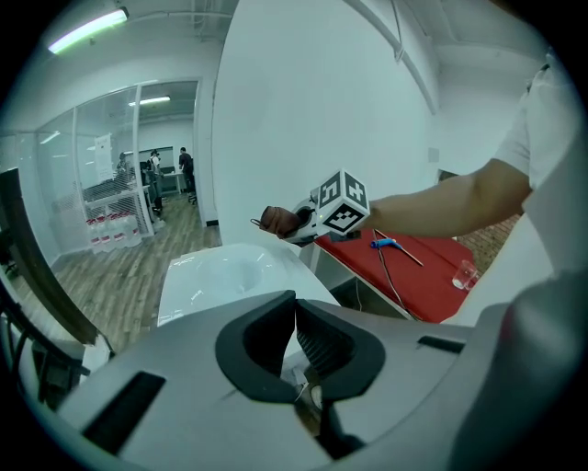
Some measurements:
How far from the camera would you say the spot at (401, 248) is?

about 56.9 cm

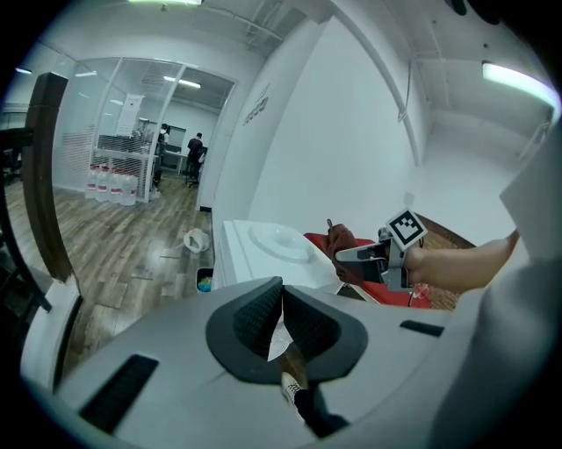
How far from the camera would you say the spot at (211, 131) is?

about 385.3 cm

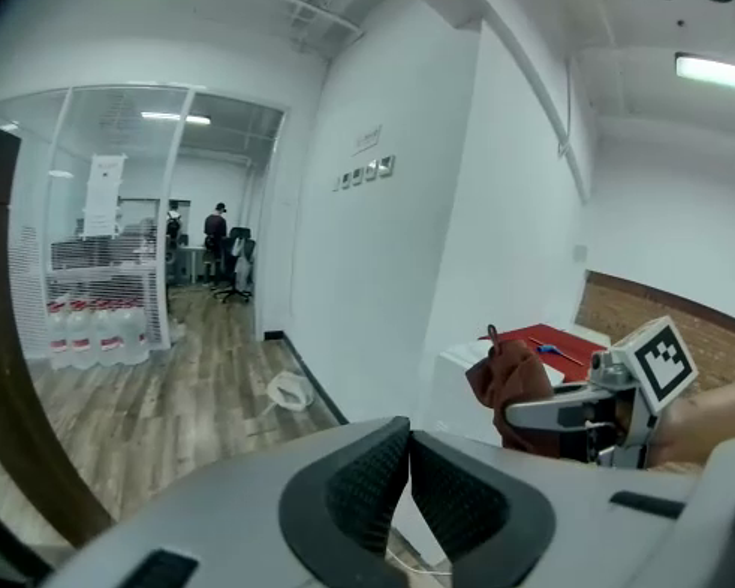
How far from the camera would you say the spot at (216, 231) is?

about 365.0 cm

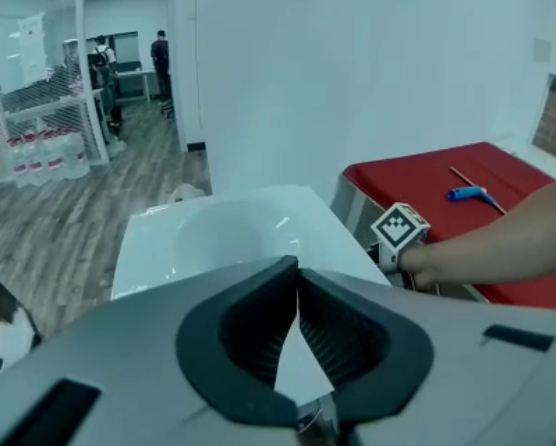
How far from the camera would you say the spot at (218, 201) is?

about 29.1 cm

